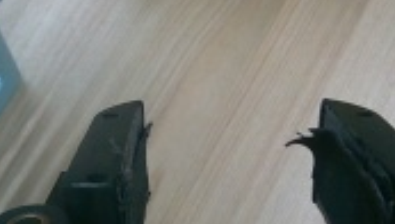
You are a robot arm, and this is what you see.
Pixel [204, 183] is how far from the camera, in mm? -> 189 mm
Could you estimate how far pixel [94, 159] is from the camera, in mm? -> 87 mm
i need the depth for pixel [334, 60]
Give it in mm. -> 212 mm
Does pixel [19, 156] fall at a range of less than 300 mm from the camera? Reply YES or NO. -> YES
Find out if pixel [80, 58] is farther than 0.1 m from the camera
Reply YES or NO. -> YES
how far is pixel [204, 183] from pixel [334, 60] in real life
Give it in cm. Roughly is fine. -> 8 cm
